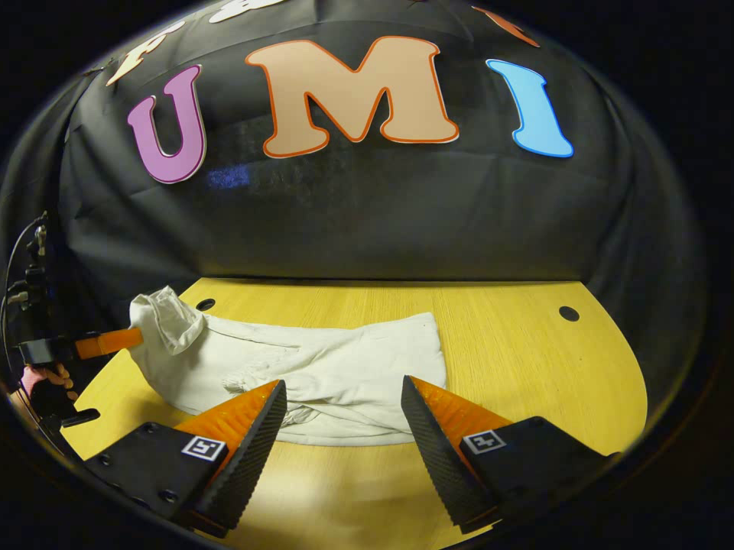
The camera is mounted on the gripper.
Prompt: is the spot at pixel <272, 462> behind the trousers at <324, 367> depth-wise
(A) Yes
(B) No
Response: B

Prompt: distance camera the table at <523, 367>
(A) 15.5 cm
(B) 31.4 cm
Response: B

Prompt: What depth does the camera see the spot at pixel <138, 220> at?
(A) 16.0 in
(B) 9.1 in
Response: A

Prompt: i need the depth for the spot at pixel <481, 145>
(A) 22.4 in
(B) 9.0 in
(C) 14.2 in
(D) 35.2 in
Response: C

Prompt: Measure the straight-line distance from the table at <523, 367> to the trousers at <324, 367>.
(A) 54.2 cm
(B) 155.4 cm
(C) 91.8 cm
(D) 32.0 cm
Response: D

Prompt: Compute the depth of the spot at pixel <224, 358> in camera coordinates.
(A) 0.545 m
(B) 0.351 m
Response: B

